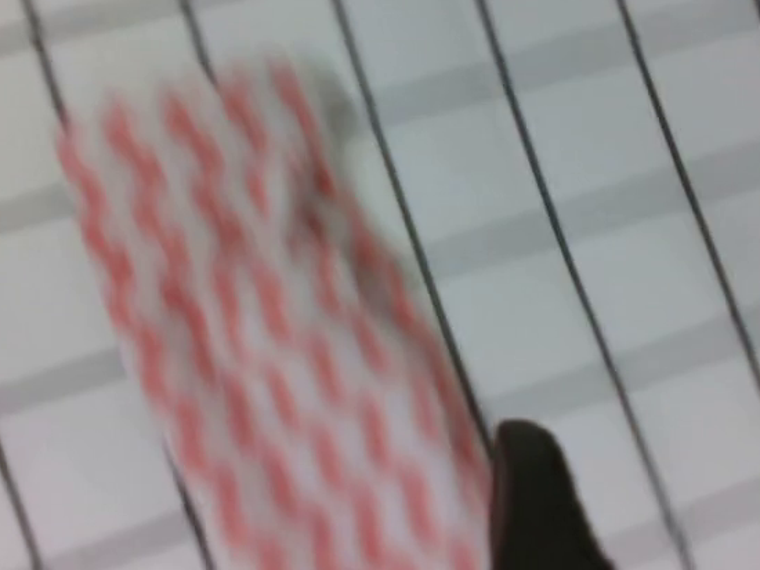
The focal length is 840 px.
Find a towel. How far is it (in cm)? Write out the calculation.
Position in the image: (283, 349)
Opposite edges: (152, 408), (403, 279)
Apparent span = sqrt((403 - 152)^2 + (408 - 279)^2) = 282 px
Real span: about 7.4 cm
Depth = focal length * real span / apparent span = 840 * 7.4 / 282 = 22.0 cm
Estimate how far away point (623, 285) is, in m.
0.23
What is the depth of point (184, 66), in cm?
22.0
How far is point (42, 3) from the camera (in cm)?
21.2
